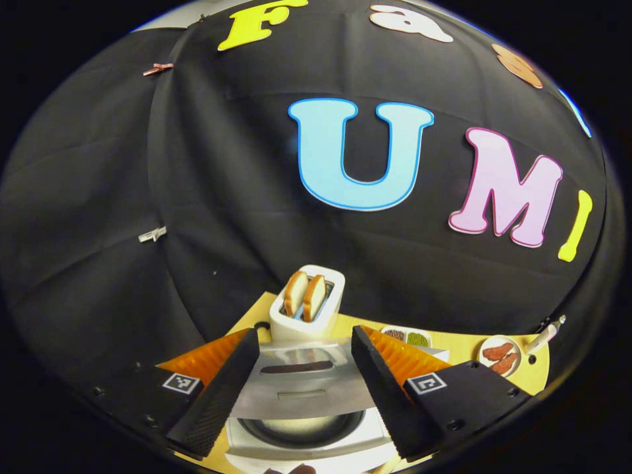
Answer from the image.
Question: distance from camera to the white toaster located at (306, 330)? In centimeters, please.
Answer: Maybe 36 cm.

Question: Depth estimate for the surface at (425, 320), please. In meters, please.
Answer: Estimated at 0.56 m.

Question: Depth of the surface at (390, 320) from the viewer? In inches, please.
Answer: About 24 in.

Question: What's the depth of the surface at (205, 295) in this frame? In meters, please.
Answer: The depth is 0.72 m.

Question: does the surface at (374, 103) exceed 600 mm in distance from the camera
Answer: no

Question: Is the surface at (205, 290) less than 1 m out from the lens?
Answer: yes

